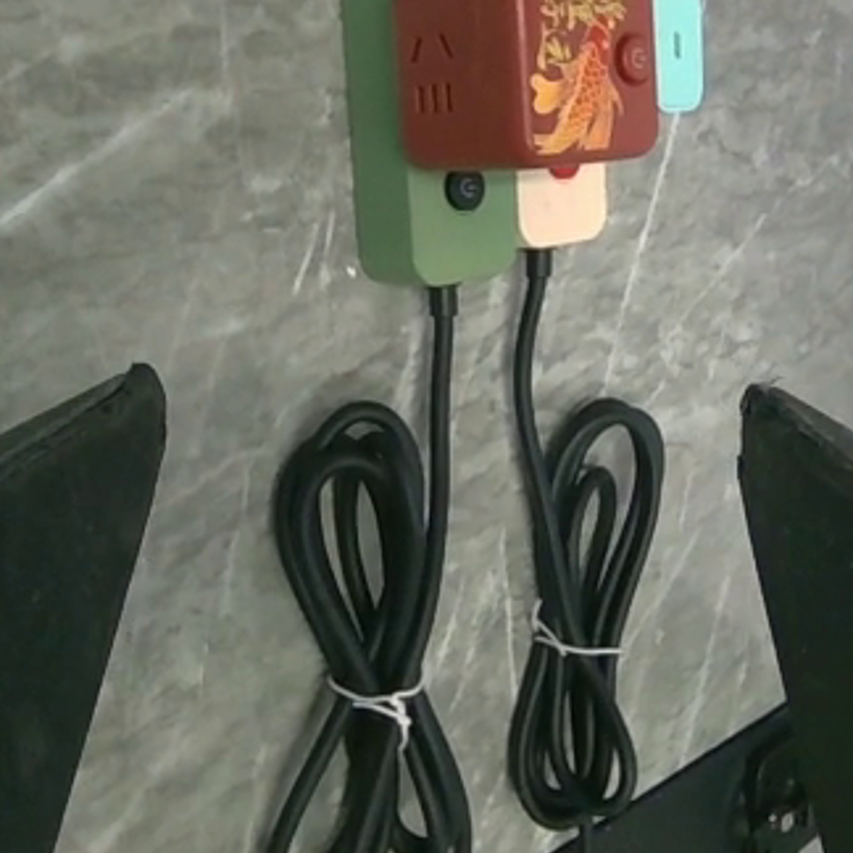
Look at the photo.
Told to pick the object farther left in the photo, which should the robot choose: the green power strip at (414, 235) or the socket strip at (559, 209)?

the green power strip

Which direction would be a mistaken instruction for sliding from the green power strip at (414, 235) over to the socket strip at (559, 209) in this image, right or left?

left

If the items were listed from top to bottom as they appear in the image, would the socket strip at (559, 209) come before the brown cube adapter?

no

